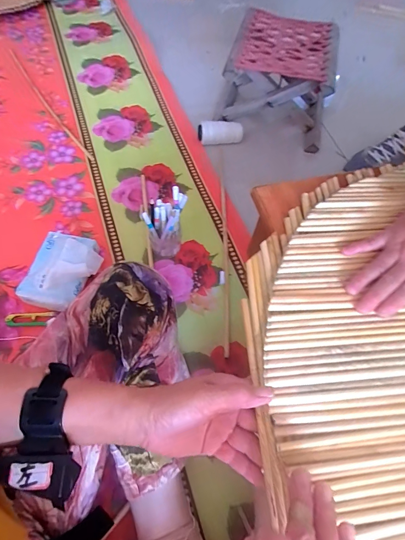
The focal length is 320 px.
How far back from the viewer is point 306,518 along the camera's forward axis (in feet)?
0.727

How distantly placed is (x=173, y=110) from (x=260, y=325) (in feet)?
2.296

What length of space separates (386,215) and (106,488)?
53.3 cm

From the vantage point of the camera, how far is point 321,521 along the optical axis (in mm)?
223

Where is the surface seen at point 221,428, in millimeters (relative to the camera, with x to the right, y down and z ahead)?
(19, 157, 314)

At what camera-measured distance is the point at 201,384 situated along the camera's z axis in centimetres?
29.1

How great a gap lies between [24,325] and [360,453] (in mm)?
530

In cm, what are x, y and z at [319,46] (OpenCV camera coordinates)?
(27.7, -53.1, 75.7)

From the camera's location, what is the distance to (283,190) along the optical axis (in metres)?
0.434

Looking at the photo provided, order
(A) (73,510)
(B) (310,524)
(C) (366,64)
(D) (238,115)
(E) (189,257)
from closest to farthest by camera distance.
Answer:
(B) (310,524) < (A) (73,510) < (E) (189,257) < (D) (238,115) < (C) (366,64)

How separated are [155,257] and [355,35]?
3.390 feet

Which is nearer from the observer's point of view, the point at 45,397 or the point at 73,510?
the point at 45,397

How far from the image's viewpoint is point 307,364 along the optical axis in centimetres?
31.6

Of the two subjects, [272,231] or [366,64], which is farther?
[366,64]

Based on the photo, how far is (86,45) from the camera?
1.005 metres

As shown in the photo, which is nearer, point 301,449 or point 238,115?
point 301,449

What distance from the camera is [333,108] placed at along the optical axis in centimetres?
125.6

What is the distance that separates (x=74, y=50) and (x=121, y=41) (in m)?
0.150

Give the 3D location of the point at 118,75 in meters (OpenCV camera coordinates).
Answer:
(-0.250, -0.581, 0.950)

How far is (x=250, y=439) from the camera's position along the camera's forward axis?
0.310 meters

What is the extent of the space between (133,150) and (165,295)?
1.594 feet

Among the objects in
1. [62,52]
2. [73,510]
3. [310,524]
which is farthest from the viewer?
[62,52]

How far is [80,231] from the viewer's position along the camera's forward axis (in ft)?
2.187
